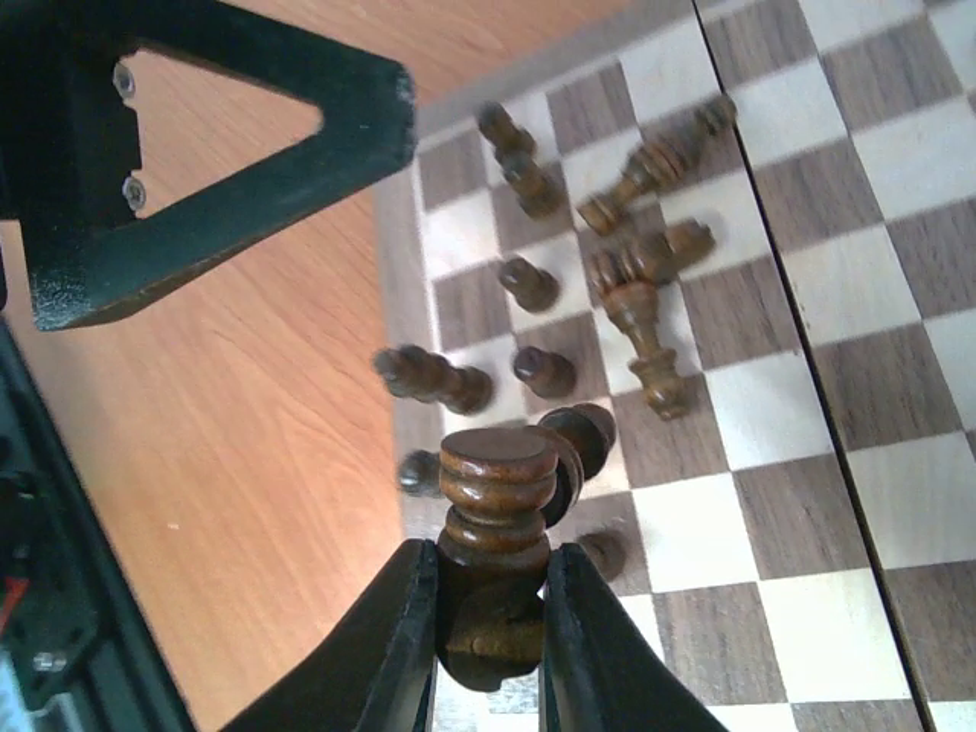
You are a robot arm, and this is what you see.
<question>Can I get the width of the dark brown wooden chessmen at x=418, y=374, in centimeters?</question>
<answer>1.5 cm</answer>
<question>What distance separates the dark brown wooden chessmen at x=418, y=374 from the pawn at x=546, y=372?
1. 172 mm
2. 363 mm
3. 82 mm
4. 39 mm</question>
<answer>4</answer>
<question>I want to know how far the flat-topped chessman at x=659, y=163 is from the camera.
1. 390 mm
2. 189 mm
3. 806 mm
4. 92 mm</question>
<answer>2</answer>
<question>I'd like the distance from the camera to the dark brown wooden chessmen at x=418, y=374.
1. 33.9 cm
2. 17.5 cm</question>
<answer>2</answer>
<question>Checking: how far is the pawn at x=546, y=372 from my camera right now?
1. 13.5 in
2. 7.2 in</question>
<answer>2</answer>
